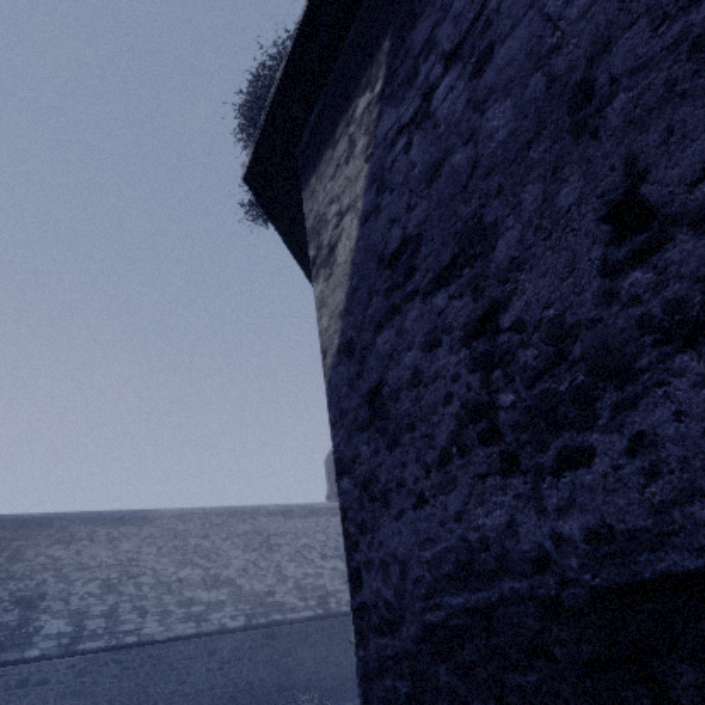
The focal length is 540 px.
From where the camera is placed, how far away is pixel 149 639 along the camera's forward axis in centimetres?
1941

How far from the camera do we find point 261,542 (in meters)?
26.8

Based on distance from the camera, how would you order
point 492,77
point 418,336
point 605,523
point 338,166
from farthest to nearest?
1. point 338,166
2. point 418,336
3. point 492,77
4. point 605,523

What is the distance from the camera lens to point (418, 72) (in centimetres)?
402

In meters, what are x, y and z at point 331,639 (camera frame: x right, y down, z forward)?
(-0.85, 12.09, 22.16)

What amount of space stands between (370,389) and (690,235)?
2545 mm

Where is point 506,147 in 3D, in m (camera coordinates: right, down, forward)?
(0.86, -1.12, 3.05)

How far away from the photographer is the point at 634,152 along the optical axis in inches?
90.7

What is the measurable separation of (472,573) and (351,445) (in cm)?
169

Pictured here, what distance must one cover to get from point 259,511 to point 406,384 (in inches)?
1101

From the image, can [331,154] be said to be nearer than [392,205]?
No

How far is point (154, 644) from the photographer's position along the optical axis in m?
19.5

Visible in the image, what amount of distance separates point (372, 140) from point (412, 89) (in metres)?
0.62

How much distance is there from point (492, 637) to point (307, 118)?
5.22m

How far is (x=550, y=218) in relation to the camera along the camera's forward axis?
8.83ft

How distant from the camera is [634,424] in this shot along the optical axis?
216 cm

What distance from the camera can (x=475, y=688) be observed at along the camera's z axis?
9.19ft

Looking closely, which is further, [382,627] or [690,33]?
[382,627]

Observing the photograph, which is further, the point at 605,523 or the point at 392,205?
the point at 392,205

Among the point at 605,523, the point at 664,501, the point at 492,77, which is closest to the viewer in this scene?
the point at 664,501

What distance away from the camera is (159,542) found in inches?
992

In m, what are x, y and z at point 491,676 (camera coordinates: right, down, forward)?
(0.73, 1.70, 2.71)

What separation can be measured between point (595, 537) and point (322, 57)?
4793 millimetres
